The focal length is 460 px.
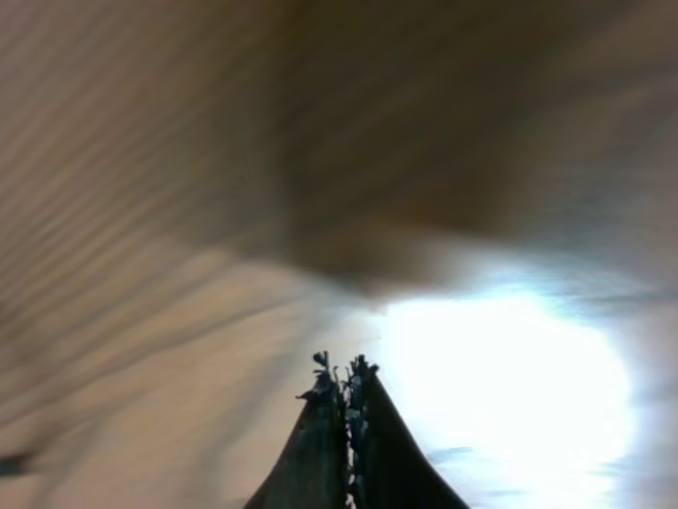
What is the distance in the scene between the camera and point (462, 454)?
133 millimetres

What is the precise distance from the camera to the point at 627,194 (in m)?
0.103

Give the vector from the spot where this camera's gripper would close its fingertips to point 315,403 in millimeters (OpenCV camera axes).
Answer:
(-3, -6, -8)

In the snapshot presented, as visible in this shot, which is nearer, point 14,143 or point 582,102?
point 582,102

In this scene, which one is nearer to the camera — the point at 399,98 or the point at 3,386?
the point at 399,98

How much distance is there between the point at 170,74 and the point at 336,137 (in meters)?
0.047

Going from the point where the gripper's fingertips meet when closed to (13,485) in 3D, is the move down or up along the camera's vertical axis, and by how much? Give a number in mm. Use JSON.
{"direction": "down", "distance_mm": 59}

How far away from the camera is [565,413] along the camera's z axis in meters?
0.122

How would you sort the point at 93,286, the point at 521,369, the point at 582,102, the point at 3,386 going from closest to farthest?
the point at 582,102 < the point at 521,369 < the point at 93,286 < the point at 3,386

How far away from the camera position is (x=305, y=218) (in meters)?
0.121

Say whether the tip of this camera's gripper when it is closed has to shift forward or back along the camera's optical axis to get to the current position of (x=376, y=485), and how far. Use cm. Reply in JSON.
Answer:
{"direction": "back", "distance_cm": 3.6}

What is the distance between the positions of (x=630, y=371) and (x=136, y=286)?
0.456ft

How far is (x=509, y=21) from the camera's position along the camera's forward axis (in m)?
0.098

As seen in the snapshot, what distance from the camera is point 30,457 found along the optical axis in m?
0.175

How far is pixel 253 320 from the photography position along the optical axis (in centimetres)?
13.4

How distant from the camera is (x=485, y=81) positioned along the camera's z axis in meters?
0.103

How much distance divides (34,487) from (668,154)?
0.781 feet

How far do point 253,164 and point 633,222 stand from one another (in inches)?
3.63

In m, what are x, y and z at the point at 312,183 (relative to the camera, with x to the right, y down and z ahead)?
(-0.007, -0.018, 0.118)

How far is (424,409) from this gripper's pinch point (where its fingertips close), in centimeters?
4.6

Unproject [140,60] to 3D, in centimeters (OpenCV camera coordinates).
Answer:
(-5.2, -5.1, 11.8)

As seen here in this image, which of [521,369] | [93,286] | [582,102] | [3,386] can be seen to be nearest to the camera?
[582,102]

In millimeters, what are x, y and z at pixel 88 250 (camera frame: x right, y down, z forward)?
(-77, -1, 139)

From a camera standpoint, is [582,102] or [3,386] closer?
[582,102]

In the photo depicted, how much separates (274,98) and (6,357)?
5.37 inches

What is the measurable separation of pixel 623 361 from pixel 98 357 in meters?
0.156

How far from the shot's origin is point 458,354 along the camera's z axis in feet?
0.406
